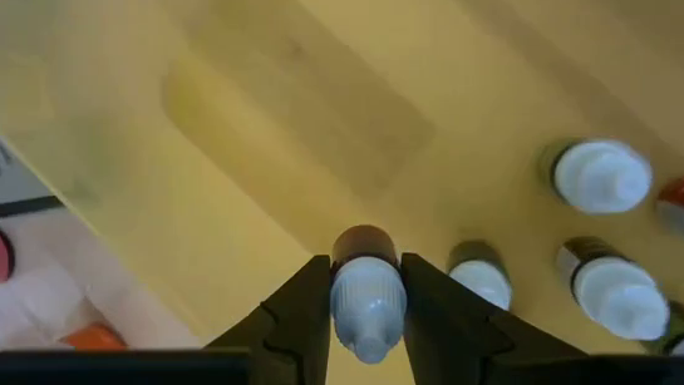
If this photo were rotated 90 degrees counterclockwise, would the white cap at pixel 369,295 be below or above the white-capped bottle at pixel 620,299?
a: above b: below
Answer: b
Suppose this picture is shown in a mirrored, selfie-style preview. Does the white-capped bottle at pixel 620,299 appear on the left or right side of the white cap at pixel 369,295?
a: left b: right
Answer: a
